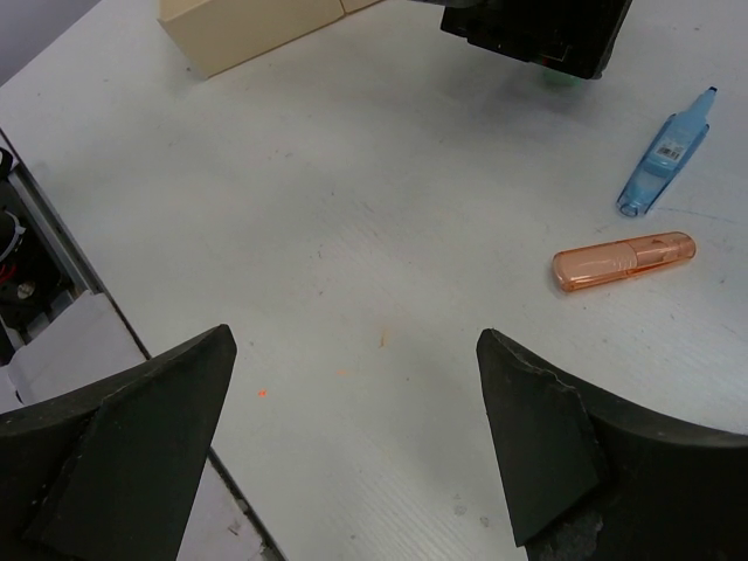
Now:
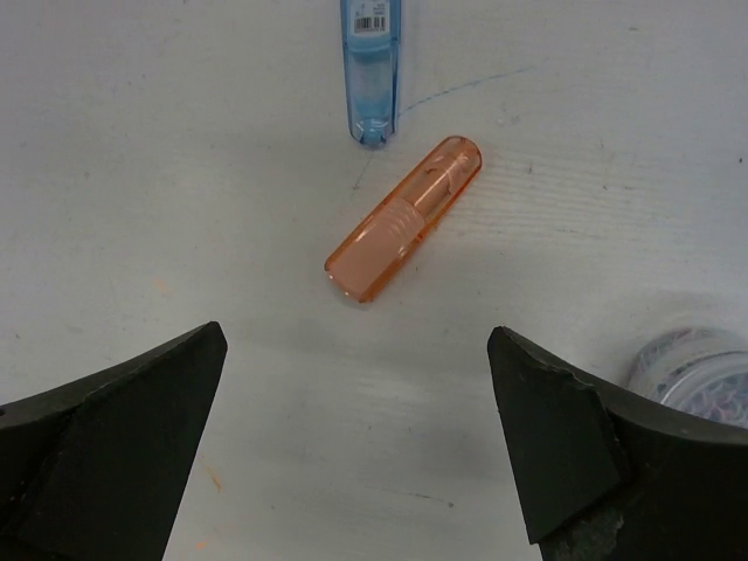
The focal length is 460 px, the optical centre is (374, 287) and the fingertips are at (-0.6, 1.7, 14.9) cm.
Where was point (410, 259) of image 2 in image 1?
[609, 284]
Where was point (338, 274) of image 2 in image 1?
[562, 261]
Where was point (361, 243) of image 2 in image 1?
[588, 254]
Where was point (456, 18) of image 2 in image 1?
[721, 180]
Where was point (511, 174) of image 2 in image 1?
[707, 277]
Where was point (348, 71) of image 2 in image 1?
[637, 170]
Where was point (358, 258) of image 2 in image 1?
[580, 261]
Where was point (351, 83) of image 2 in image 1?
[635, 176]
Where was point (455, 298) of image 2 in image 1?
[622, 325]
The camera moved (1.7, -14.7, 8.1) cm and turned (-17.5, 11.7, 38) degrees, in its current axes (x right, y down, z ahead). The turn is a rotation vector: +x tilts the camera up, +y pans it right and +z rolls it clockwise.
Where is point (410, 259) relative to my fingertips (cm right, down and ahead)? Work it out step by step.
In image 1: (609, 284)
Lens distortion: small
Without the rotation = (609, 284) rotated by (17.5, -11.7, -38) degrees = (425, 33)
Disparity in y = 33 - 259 = -226 px
Pixels from centre = 33 - 287 = -254 px
Depth = (focal length · move down - pixels from centre · move ahead) / disparity = (460 · (-14.7) - (-254) · 8.1) / (-226) = (-6762 - (-2057.4)) / (-226) = -4704.6 / (-226) = 20.8 cm
Right of the camera = (x - centre x) · depth / focal length = (410 - 374) · 20.8 / 460 = 1.6 cm
Down from the camera = (y - centre y) · depth / focal length = (259 - 287) · 20.8 / 460 = -1.3 cm
Offset = (right, down, depth) - fingertips = (1.6, -1.3, 20.8) - (-0.6, 1.7, 14.9) = (2.2, -3.0, 5.9) cm
Would the fingertips close on that exact spot? no
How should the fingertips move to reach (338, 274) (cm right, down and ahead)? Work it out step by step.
In image 1: (562, 261)
Lens distortion: small
Without the rotation = (562, 261) rotated by (17.5, -11.7, -38) degrees = (374, 39)
Disparity in y = 39 - 274 = -235 px
Pixels from centre = 39 - 287 = -248 px
Depth = (focal length · move down - pixels from centre · move ahead) / disparity = (460 · (-14.7) - (-248) · 8.1) / (-235) = (-6762 - (-2008.8)) / (-235) = -4753.2 / (-235) = 20.2 cm
Right of the camera = (x - centre x) · depth / focal length = (338 - 374) · 20.2 / 460 = -1.6 cm
Down from the camera = (y - centre y) · depth / focal length = (274 - 287) · 20.2 / 460 = -0.6 cm
Offset = (right, down, depth) - fingertips = (-1.6, -0.6, 20.2) - (-0.6, 1.7, 14.9) = (-1.0, -2.3, 5.3) cm
Would the fingertips close on that exact spot? no
